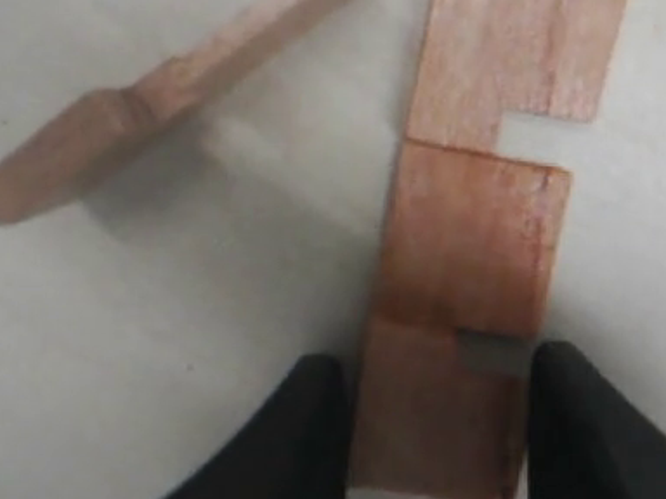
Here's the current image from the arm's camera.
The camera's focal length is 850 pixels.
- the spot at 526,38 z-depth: 11.2 centimetres
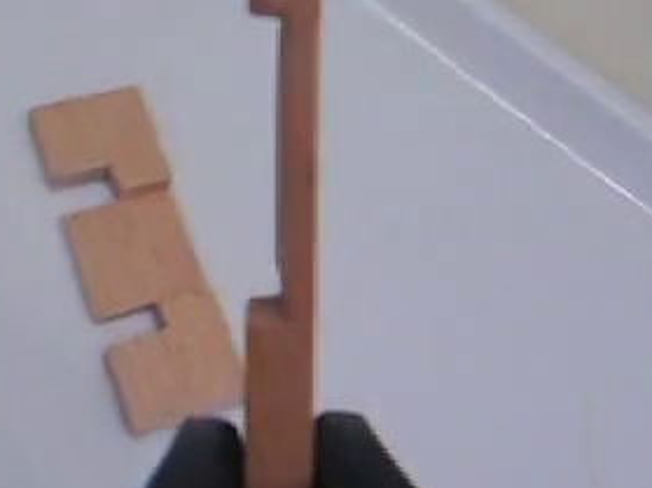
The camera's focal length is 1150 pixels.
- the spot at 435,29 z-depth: 29.7 centimetres
